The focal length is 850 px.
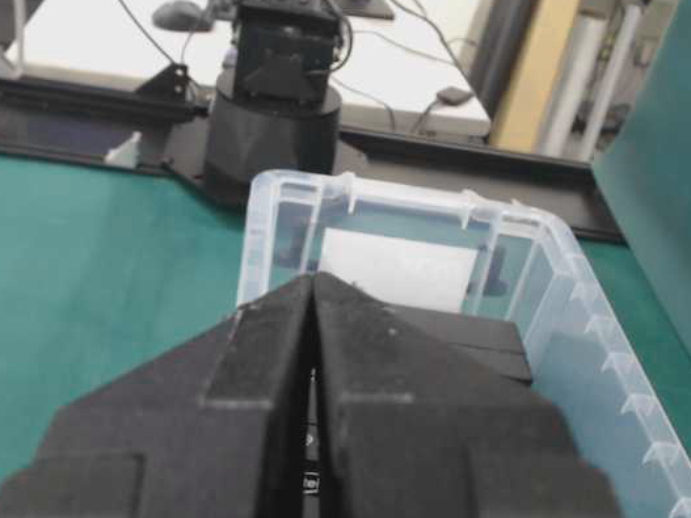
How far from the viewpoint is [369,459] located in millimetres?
84

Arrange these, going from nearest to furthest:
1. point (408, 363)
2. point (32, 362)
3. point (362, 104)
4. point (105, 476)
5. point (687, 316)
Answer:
point (105, 476) < point (408, 363) < point (32, 362) < point (687, 316) < point (362, 104)

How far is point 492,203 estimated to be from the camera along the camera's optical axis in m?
0.536

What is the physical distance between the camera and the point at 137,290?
640 millimetres

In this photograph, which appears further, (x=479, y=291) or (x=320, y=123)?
(x=320, y=123)

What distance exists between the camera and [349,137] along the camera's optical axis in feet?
3.061

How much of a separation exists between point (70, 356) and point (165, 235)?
0.182 m

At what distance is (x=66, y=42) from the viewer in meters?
1.130

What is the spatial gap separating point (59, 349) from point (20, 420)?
0.072 meters

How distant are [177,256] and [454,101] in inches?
23.94

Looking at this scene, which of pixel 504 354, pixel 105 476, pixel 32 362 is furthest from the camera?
pixel 32 362

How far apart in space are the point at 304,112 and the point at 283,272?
0.703ft

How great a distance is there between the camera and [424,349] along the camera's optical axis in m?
0.111

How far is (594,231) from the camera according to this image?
2.829ft

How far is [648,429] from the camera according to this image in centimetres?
40.0

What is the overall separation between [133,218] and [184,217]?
0.147 feet

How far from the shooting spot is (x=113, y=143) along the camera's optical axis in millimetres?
840

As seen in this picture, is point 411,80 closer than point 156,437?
No

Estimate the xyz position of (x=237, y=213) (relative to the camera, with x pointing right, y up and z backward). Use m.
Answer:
(-0.097, 0.041, -0.767)

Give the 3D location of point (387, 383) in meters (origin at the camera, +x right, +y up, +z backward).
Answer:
(0.005, -0.014, -0.098)

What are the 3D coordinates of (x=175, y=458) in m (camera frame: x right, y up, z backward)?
(-0.016, -0.019, -0.081)

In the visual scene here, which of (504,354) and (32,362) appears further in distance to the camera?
(32,362)

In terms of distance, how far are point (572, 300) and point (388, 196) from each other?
0.126 metres
